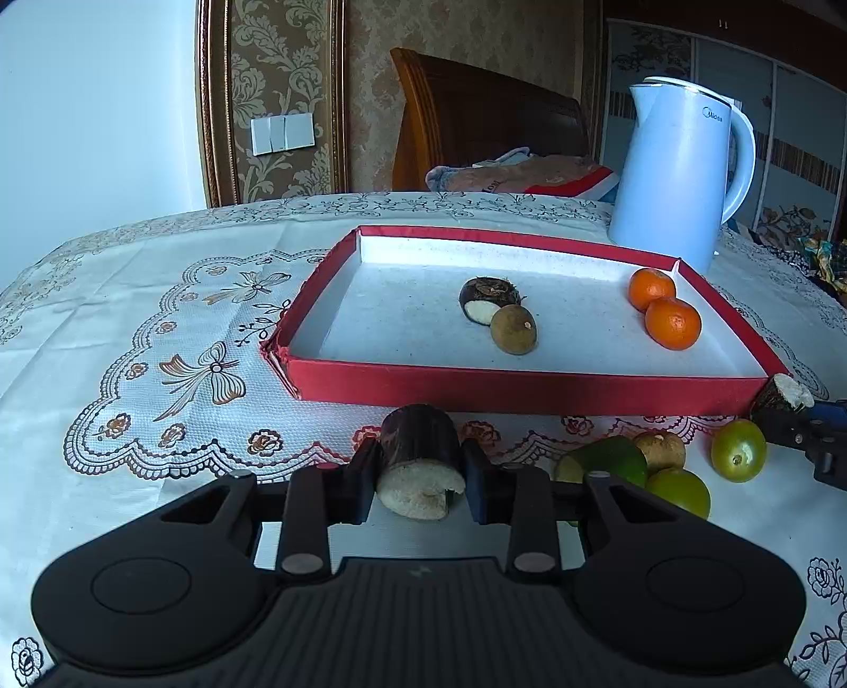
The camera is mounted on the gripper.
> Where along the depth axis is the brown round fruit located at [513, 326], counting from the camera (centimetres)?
The camera is 23.0 centimetres from the brown round fruit located at [513, 326].
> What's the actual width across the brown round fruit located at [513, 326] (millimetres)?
I'd put it at 28 millimetres.
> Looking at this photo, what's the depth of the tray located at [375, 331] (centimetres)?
Maybe 25.9 centimetres.
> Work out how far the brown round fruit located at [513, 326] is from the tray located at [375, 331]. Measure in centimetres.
Roughly 8.9 centimetres.
